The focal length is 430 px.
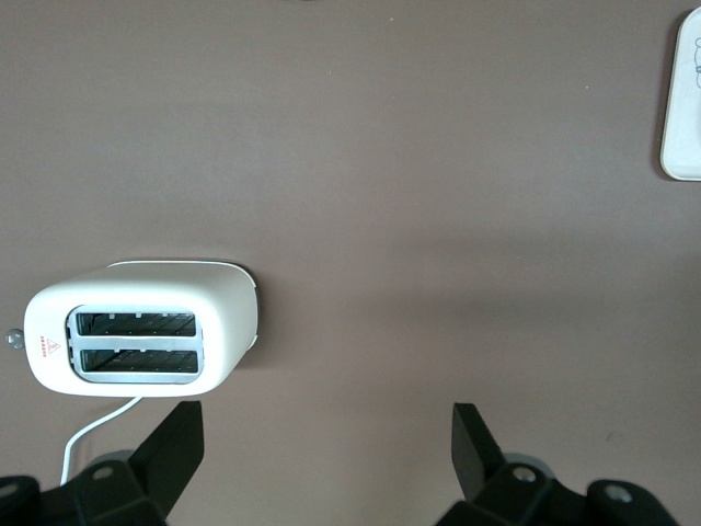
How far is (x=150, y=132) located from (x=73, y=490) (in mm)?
571

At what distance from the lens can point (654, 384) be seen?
2.075ft

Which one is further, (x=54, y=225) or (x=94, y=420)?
(x=94, y=420)

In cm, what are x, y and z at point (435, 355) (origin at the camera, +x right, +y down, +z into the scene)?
(12.0, 12.9, 62.5)

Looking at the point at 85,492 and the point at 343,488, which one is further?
the point at 343,488

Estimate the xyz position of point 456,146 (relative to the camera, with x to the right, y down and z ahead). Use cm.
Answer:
(14.0, -16.6, 58.0)

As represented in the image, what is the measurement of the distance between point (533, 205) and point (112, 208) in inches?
23.27

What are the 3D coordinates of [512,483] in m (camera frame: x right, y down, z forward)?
(0.038, 0.052, 0.101)

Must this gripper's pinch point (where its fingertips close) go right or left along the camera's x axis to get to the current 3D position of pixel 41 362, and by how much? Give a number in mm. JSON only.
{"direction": "left", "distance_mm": 332}

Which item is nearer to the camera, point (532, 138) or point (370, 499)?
point (532, 138)

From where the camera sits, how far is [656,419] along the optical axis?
0.641m

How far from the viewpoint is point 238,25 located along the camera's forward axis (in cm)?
55.6

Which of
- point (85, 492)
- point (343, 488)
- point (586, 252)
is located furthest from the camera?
point (343, 488)

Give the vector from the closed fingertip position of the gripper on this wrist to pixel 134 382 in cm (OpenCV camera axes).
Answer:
(-23.5, 6.6, 30.6)

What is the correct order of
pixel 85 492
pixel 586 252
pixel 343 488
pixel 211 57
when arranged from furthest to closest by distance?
pixel 343 488 > pixel 586 252 > pixel 211 57 > pixel 85 492

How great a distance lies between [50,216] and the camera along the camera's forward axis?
59.3cm

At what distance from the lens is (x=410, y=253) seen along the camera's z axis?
602 millimetres

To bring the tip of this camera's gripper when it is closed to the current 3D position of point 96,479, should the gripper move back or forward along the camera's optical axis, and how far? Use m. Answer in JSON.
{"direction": "back", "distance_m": 0.062}

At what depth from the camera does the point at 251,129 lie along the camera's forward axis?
57.6cm

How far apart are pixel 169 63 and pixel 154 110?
65 mm

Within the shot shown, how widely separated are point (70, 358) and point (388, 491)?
483 millimetres

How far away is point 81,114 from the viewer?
572 mm

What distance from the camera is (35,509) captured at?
98 millimetres

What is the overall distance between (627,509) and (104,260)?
0.662 meters

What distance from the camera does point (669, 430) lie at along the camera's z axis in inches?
25.33

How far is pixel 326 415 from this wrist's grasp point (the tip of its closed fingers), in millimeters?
502

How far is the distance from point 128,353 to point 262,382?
0.644 feet
